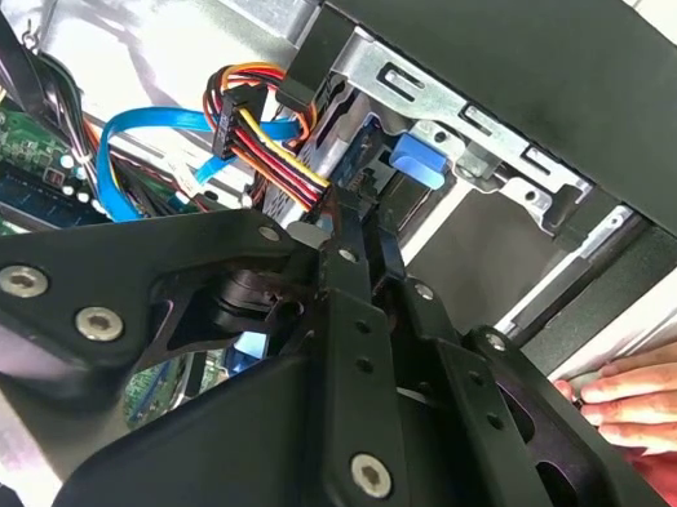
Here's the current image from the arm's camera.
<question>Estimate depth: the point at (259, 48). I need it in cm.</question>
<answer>28.2 centimetres</answer>
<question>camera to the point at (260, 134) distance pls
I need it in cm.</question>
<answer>15.3 centimetres</answer>
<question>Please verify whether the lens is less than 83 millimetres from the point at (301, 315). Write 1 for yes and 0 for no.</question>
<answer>0</answer>
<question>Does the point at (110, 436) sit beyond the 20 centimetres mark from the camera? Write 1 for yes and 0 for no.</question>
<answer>0</answer>
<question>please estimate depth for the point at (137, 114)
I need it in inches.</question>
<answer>6.6 inches</answer>
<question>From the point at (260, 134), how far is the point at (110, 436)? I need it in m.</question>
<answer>0.103 metres</answer>
